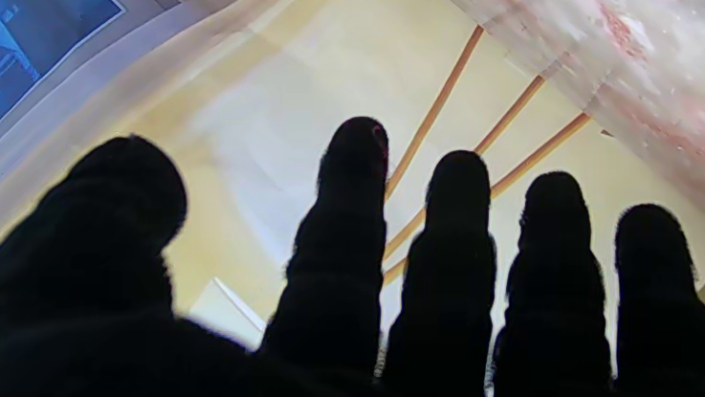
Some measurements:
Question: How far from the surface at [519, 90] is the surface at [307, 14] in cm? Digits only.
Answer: 31

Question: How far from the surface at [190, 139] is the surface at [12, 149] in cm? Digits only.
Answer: 19

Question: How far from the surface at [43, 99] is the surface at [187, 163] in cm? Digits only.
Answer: 17

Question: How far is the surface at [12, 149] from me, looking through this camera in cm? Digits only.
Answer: 64

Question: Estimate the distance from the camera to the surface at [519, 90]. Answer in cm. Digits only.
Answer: 58

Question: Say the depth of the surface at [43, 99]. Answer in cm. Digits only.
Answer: 65

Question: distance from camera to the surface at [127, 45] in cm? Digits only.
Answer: 65

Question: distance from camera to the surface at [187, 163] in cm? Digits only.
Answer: 70

